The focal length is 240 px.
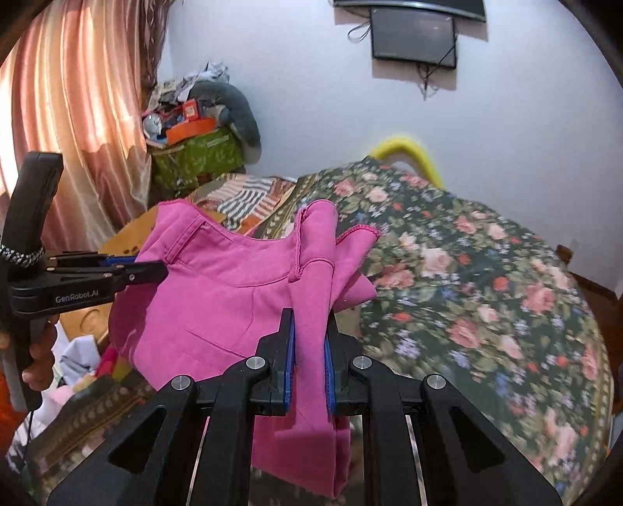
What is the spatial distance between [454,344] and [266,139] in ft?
4.88

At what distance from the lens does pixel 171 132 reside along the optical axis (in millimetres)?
1033

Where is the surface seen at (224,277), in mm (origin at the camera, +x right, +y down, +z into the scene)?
(-66, 16, 190)

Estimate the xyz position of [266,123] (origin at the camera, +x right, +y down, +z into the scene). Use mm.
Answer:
(-236, -831, 1303)

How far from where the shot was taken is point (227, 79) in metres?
1.17

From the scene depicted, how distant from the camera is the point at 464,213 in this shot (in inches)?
17.25

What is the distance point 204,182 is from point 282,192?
0.69 metres

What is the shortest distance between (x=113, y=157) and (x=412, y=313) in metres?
1.66

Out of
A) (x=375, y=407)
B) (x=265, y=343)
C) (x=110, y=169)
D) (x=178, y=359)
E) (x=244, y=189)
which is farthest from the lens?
(x=110, y=169)

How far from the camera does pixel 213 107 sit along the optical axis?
1131mm

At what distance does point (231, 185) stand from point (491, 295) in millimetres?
858

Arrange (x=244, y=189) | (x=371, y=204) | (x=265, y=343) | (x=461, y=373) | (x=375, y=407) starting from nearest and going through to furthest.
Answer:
(x=375, y=407) → (x=265, y=343) → (x=461, y=373) → (x=371, y=204) → (x=244, y=189)

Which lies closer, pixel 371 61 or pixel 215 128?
pixel 371 61

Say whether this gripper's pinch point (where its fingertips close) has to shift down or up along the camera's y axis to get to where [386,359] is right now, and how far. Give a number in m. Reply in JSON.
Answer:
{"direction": "down", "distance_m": 0.066}

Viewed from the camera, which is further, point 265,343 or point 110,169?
point 110,169

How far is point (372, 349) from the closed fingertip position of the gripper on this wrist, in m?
0.15

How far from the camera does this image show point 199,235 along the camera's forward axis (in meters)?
0.21

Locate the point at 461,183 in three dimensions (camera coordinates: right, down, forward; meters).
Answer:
(0.822, -0.391, 1.024)

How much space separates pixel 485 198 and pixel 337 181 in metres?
1.03

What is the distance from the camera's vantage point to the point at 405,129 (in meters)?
1.00

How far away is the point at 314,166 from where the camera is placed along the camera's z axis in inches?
53.56

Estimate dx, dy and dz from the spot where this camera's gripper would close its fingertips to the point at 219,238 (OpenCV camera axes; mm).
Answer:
(-80, -55, 83)

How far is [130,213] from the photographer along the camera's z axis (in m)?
1.20

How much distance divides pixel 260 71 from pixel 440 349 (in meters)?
1.55

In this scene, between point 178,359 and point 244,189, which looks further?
point 244,189

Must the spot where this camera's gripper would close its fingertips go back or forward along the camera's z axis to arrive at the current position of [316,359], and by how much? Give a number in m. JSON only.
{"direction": "back", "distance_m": 0.028}

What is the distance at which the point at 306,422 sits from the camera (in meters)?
0.09
